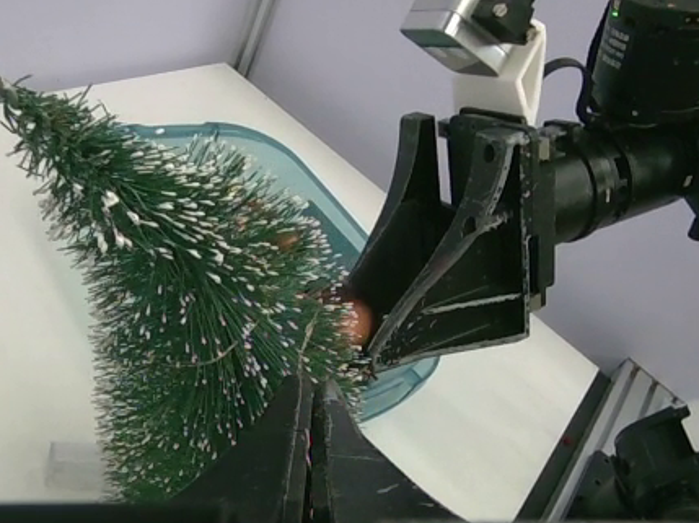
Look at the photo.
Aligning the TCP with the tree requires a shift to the left.
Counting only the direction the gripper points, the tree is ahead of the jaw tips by 1.7 centimeters.
